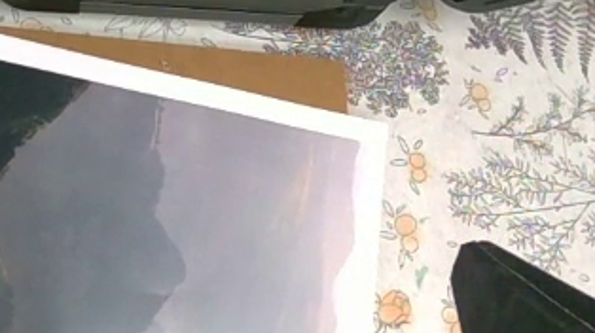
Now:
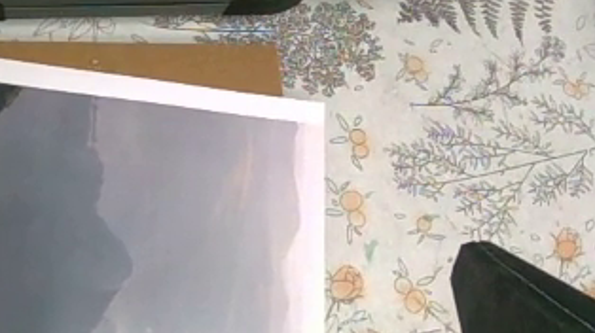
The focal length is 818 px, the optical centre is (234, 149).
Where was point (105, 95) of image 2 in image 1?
[171, 97]
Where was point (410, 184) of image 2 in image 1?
[465, 213]
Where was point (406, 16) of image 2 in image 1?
[474, 42]
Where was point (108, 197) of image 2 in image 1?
[167, 201]
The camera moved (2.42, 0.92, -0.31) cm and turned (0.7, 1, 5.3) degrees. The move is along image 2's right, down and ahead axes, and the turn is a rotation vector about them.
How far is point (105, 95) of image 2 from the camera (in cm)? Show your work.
In image 1: (171, 97)
Lens distortion: small
With the camera's turn undone = (171, 97) rotated by (-0.7, -1, -5.3) degrees = (153, 114)
Shift in x = 153 - 105 = 48 px
Pixels from centre = 153 - 234 = -81 px
Depth = (focal length * move right - pixels from centre * move ahead) / shift = (818 * 2.42 - (-81) * (-0.31)) / 48 = (1979.56 - 25.11) / 48 = 1954.45 / 48 = 40.7 cm
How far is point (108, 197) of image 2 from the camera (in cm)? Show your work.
In image 1: (167, 201)
Lens distortion: small
With the camera's turn undone = (167, 201) rotated by (-0.7, -1, -5.3) degrees = (158, 218)
Shift in x = 158 - 108 = 50 px
Pixels from centre = 158 - 234 = -76 px
Depth = (focal length * move right - pixels from centre * move ahead) / shift = (818 * 2.42 - (-76) * (-0.31)) / 50 = (1979.56 - 23.56) / 50 = 1956 / 50 = 39.1 cm
